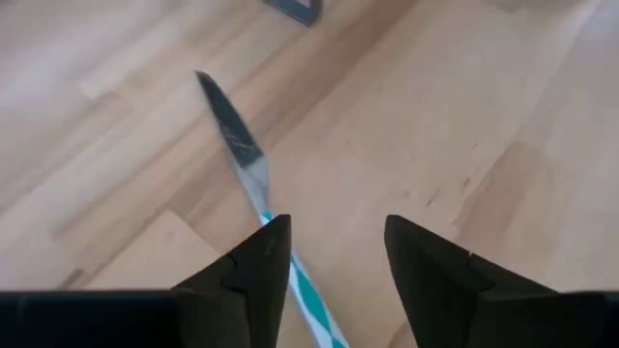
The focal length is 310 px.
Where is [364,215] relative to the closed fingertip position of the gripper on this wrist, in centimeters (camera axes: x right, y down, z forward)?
(1.8, 0.2, 6.2)

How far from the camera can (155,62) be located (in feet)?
0.687

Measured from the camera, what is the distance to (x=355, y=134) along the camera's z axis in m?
0.191

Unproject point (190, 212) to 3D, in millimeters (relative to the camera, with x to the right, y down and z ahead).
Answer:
(-66, 19, 170)

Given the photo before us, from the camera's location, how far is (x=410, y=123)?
0.195 meters

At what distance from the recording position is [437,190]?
0.178 meters

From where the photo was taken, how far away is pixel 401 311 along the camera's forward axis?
0.153 metres

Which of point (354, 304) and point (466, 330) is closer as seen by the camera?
point (466, 330)

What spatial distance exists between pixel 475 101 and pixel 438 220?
3.49 inches

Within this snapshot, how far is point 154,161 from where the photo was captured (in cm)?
18.1

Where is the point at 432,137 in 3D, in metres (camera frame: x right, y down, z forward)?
(0.074, -0.024, 0.192)

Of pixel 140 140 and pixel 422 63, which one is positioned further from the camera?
pixel 422 63

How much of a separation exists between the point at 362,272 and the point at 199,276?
0.111 m

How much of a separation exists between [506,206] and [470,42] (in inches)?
4.86

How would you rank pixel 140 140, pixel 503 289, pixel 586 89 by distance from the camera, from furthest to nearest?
pixel 586 89 → pixel 140 140 → pixel 503 289

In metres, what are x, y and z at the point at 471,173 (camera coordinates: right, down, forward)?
(0.094, -0.002, 0.183)

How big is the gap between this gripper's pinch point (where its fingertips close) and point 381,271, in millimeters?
64

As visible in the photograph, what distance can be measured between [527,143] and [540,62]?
0.071m

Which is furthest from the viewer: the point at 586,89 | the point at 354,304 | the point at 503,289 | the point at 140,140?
the point at 586,89

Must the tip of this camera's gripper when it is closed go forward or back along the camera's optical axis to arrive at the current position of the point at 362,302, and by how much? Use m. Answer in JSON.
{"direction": "forward", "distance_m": 0.045}

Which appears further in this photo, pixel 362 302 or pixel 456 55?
pixel 456 55

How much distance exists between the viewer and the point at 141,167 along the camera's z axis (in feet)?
0.589

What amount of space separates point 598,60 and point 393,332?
23.7 centimetres

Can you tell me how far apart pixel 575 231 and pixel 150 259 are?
229mm

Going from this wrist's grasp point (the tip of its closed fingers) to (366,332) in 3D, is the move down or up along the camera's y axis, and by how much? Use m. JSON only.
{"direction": "down", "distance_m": 0.055}

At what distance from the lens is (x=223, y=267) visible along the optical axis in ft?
0.222

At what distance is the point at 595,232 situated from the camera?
17.1cm
